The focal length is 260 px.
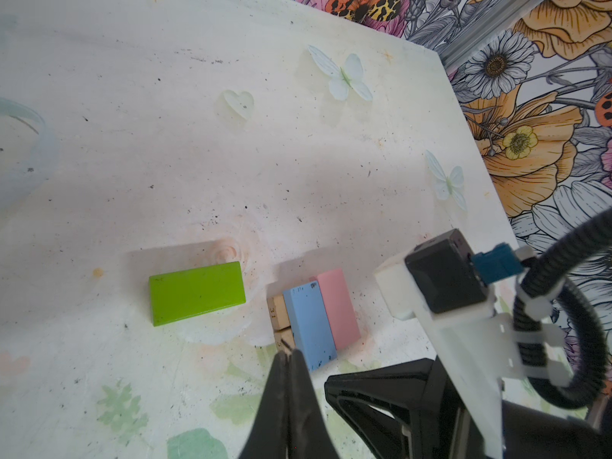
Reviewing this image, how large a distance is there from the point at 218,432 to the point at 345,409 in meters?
0.09

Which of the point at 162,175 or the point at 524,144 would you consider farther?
the point at 524,144

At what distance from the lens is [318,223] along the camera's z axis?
27.9 cm

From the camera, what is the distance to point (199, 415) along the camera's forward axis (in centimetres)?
17.9

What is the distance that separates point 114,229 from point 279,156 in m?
0.16

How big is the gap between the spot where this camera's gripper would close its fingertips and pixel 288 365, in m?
0.01

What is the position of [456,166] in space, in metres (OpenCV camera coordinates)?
(0.271, -0.108, 0.483)

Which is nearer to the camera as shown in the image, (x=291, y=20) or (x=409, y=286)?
(x=409, y=286)

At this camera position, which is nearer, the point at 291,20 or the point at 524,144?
the point at 291,20

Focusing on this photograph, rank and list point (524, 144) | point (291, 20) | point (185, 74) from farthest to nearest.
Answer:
1. point (524, 144)
2. point (291, 20)
3. point (185, 74)

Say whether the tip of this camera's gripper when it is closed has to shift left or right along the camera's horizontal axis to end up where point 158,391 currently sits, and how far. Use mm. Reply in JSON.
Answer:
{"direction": "left", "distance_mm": 92}

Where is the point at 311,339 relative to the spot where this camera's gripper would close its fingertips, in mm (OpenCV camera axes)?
(10, 34, 113)

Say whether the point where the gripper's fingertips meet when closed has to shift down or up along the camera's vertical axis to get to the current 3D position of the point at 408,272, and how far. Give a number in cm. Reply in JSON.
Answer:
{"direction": "up", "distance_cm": 2.7}

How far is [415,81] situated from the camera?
49.1 cm

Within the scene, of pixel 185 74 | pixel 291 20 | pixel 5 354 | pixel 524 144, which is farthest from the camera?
pixel 524 144

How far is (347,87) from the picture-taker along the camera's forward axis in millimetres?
373

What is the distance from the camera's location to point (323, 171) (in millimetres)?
303

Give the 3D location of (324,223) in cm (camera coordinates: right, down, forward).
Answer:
(1.9, -0.6, 28.3)

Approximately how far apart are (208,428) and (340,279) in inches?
5.70

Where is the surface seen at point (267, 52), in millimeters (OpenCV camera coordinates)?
(-48, -202, 305)

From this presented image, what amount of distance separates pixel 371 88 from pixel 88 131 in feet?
1.22

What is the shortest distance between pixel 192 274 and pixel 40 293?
90 millimetres

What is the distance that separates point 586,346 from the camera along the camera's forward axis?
12.2 cm

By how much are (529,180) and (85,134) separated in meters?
0.75

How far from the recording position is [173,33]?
0.24 meters

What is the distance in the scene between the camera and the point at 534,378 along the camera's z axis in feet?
0.42

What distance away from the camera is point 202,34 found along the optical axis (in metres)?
0.26
